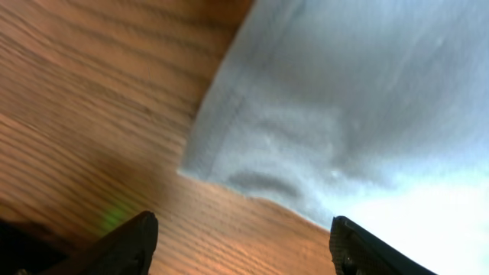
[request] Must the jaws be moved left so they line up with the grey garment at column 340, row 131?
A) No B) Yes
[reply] A
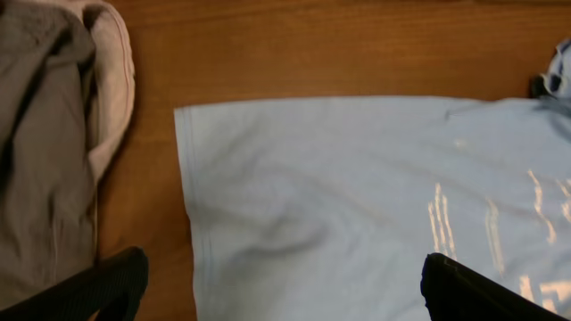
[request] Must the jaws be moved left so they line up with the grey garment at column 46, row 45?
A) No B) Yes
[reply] B
